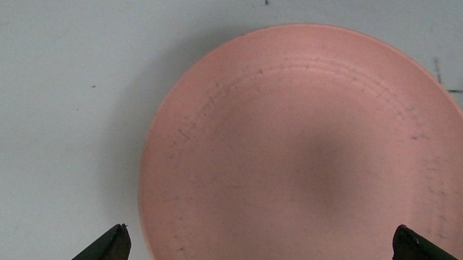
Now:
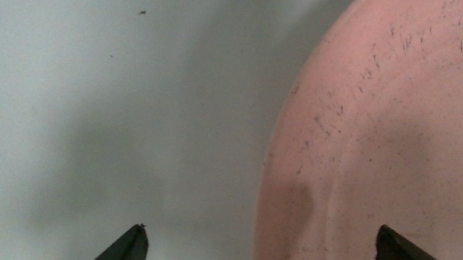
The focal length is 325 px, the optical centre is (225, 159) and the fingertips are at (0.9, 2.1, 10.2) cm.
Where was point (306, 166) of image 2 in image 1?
[174, 154]
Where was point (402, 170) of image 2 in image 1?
[230, 153]
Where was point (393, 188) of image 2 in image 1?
[226, 163]
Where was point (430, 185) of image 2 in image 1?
[245, 160]
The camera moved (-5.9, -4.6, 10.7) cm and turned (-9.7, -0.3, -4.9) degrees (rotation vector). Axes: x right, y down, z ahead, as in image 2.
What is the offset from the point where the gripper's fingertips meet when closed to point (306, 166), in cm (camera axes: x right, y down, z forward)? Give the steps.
In image 1: (174, 154)
Lens distortion: small
Corrected for the turn = (174, 154) rotated by (9.7, 0.3, 4.9) degrees = (178, 94)
Parallax in x = 178 − 306 = -128 px
Pixels from centre = 178 − 225 = -47 px
Depth = (focal length × move right − pixels from centre × move ahead) ÷ parallax = (325 × (-5.9) − (-47) × 10.7) ÷ (-128) = (-1917.5 − (-502.9)) ÷ (-128) = -1414.6 ÷ (-128) = 11.1 cm
Right of the camera = (x − centre x) × depth ÷ focal length = (306 − 225) × 11.1 ÷ 325 = 2.8 cm
Down from the camera = (y − centre y) × depth ÷ focal length = (166 − 159) × 11.1 ÷ 325 = 0.2 cm
Offset = (right, down, depth) − fingertips = (2.8, 0.2, 11.1) − (0.9, 2.1, 10.2) = (1.9, -1.9, 0.9) cm
Would closing now pinch that exact spot? no
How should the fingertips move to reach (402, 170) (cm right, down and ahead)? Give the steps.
In image 1: (230, 153)
Lens distortion: small
Corrected for the turn = (230, 153) rotated by (9.7, 0.3, 4.9) degrees = (235, 98)
Parallax in x = 235 − 402 = -167 px
Pixels from centre = 235 − 225 = 10 px
Depth = (focal length × move right − pixels from centre × move ahead) ÷ parallax = (325 × (-5.9) − 10 × 10.7) ÷ (-167) = (-1917.5 − 107) ÷ (-167) = -2024.5 ÷ (-167) = 12.1 cm
Right of the camera = (x − centre x) × depth ÷ focal length = (402 − 225) × 12.1 ÷ 325 = 6.6 cm
Down from the camera = (y − centre y) × depth ÷ focal length = (170 − 159) × 12.1 ÷ 325 = 0.4 cm
Offset = (right, down, depth) − fingertips = (6.6, 0.4, 12.1) − (0.9, 2.1, 10.2) = (5.7, -1.7, 1.9) cm
Would closing now pinch that exact spot? no
